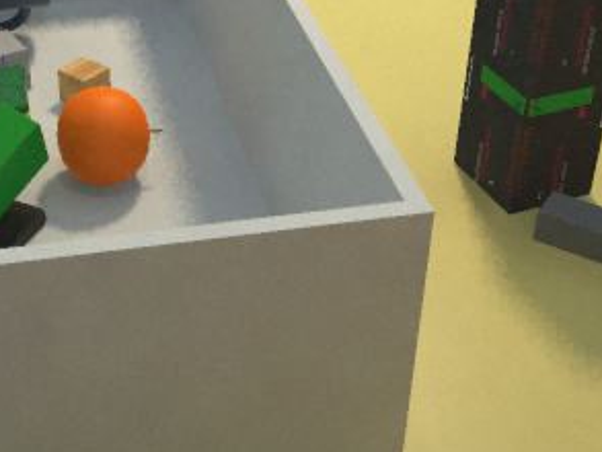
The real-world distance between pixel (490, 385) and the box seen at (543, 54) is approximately 21.0 cm.
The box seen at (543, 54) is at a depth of 72.2 cm.
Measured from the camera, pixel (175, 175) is 80.8 cm away.
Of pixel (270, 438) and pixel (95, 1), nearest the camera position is pixel (270, 438).
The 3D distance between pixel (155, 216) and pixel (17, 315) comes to 29.8 cm.
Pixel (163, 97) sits 89.4 cm from the camera.
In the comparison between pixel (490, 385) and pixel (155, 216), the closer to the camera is pixel (490, 385).
